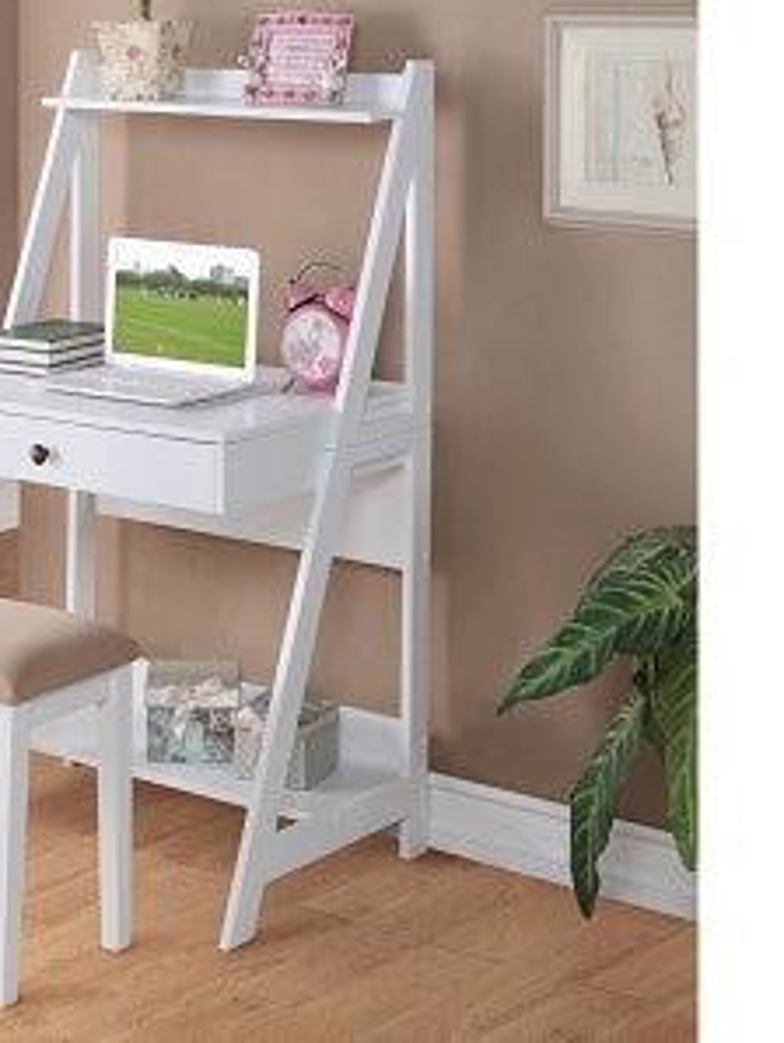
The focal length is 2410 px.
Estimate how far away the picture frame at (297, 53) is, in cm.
354.5
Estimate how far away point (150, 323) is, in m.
3.66
